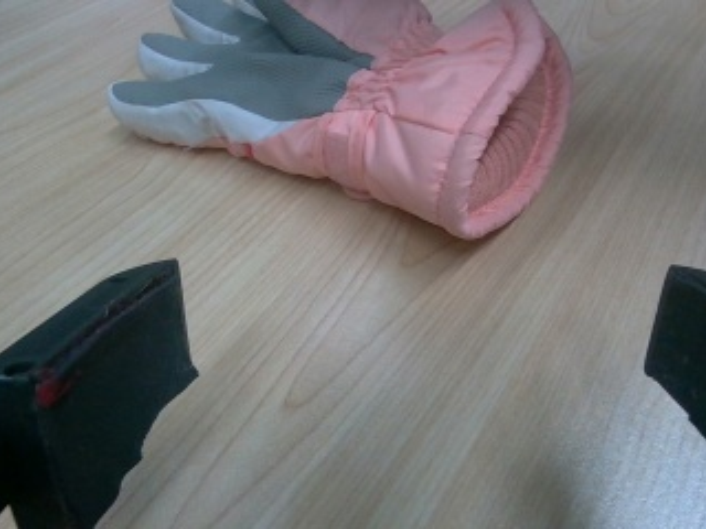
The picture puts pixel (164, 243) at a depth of 18.3 centimetres.
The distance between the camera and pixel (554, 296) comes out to 14.6 centimetres.
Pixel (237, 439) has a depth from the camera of 13.0 centimetres.
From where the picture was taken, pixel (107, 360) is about 6.7 centimetres away.
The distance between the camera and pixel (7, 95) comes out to 27.7 centimetres.
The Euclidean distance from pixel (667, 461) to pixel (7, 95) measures 34.8 centimetres.
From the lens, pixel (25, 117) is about 25.9 centimetres away.
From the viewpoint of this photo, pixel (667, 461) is 11.2 centimetres away.
